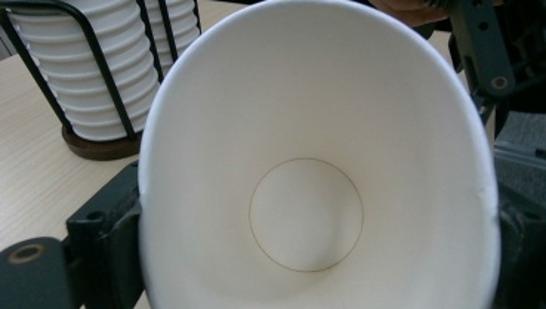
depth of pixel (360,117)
Close to 9.8 cm.
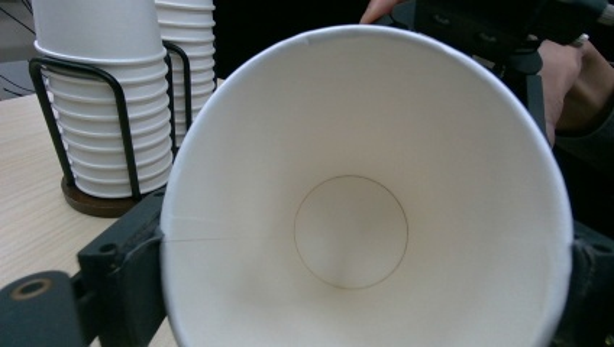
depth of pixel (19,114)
Close to 40.6 cm.
